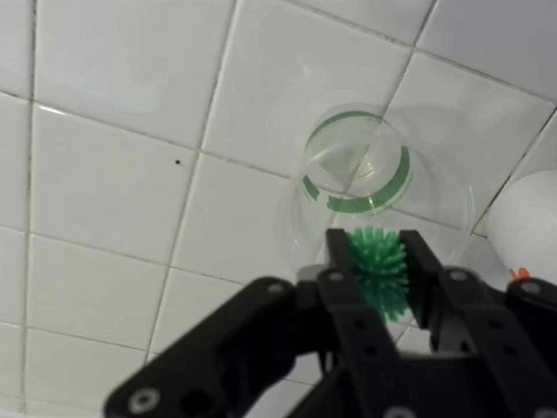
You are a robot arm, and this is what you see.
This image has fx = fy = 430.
Question: For this image, is the camera closer to the surface at 257,118 or not, when compared with the surface at 481,258? Return JSON.
Answer: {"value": true}

Question: Let me know the depth of the surface at 498,140. I need it in m. Round it. Return JSON.
Answer: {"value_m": 0.29}

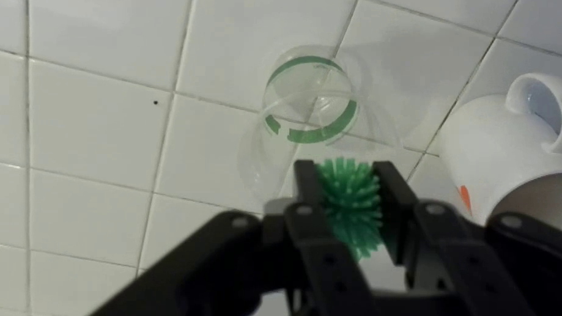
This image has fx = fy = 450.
Question: For this image, is the camera closer to the surface at 95,148 or not, when compared with the surface at 513,178? Return JSON.
Answer: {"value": false}

Question: Let me know the depth of the surface at 288,120. I need it in m. Round it. Return JSON.
Answer: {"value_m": 0.34}

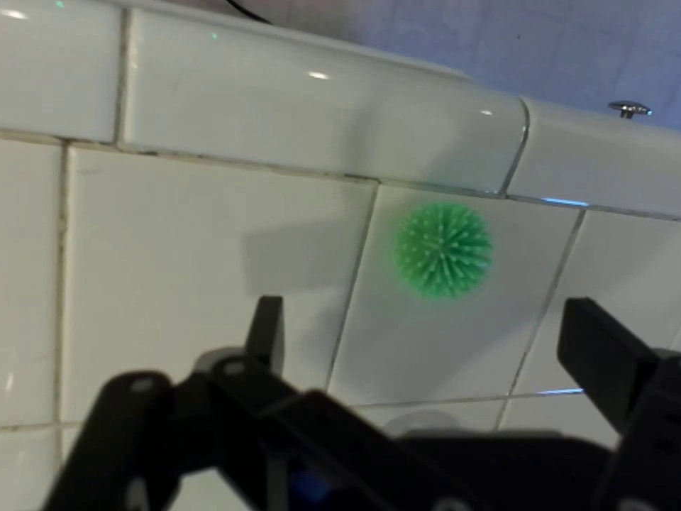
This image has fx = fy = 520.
Question: For this image, is the camera closer to the surface at 186,88 or not, when compared with the surface at 295,396? Return JSON.
Answer: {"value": false}

Question: Let me know the depth of the surface at 505,370. I need it in m. Round it. Return JSON.
Answer: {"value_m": 0.28}

